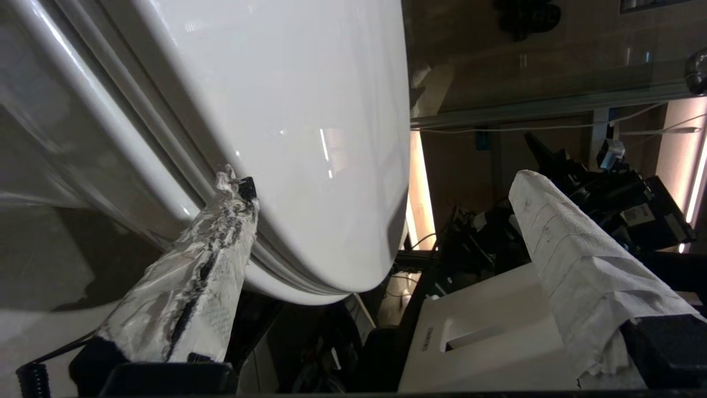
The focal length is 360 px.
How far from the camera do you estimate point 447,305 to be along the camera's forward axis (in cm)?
49.6

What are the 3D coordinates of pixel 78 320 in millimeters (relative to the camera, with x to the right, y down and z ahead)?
(-387, 164, 495)

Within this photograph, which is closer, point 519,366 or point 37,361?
point 519,366

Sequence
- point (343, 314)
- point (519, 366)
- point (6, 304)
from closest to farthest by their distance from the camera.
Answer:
1. point (519, 366)
2. point (6, 304)
3. point (343, 314)

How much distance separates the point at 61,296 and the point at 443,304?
520 mm

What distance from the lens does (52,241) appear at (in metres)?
0.475

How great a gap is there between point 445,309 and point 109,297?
1.620 feet

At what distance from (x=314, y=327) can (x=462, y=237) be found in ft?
1.014

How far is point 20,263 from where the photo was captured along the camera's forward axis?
1.454ft

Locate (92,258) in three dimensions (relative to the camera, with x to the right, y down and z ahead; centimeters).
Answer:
(-38.2, 8.1, 51.6)

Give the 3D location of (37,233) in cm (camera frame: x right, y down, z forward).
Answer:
(-41.3, 3.9, 46.2)

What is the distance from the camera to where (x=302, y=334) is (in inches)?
22.99

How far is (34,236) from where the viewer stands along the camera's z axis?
45.8 cm

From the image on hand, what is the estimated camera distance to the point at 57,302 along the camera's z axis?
1.556ft

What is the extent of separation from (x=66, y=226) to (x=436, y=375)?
0.524 metres

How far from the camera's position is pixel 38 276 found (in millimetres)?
458

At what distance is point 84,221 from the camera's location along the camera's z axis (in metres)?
0.515

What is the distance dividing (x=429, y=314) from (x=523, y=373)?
0.176 m

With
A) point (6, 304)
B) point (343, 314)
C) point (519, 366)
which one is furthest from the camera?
point (343, 314)

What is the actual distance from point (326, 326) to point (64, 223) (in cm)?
42.1

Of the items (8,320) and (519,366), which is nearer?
(519,366)

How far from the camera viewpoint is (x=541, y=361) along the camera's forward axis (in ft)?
1.088
